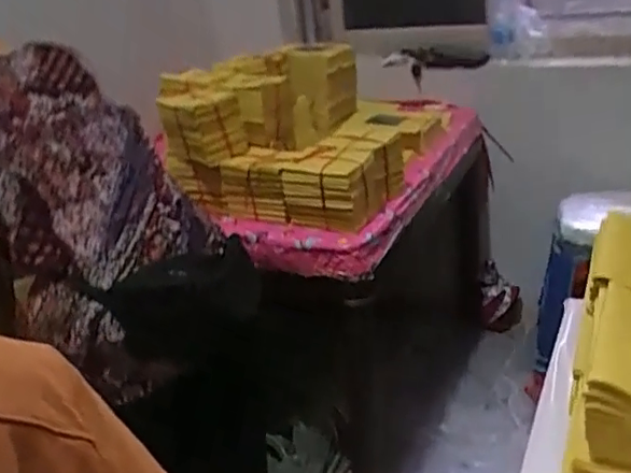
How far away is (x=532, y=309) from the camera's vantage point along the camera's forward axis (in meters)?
2.426

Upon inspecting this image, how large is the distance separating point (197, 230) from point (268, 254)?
0.395 metres

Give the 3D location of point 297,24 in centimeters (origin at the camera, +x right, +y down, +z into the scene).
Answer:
(-6.6, -79.1, 239.3)

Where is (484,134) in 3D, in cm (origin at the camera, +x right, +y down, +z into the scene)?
(56.0, -33.8, 213.8)

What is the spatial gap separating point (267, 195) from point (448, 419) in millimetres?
1168

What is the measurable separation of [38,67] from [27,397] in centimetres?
96.5

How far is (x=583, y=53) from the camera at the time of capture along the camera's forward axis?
2165 millimetres

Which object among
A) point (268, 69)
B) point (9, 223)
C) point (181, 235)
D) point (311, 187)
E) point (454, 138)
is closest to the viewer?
point (9, 223)

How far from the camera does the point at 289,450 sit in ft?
6.170

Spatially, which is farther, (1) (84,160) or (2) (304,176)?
(2) (304,176)

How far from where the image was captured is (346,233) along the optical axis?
136.5 cm

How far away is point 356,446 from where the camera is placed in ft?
6.693

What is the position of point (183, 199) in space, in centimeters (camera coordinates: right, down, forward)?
(-21.8, -6.1, 106.4)

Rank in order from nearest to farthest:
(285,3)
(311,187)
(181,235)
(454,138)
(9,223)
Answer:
(9,223)
(181,235)
(311,187)
(454,138)
(285,3)

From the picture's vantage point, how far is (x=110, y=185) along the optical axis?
99.5 cm

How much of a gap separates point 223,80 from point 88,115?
639 millimetres

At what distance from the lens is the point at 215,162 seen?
1436mm

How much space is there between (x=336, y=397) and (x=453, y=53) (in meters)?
1.362

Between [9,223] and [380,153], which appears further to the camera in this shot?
[380,153]

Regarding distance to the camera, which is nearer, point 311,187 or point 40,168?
point 40,168

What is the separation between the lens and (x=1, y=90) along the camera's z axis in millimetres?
974

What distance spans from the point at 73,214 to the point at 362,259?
2.018 ft

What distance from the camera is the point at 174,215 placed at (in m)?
1.040
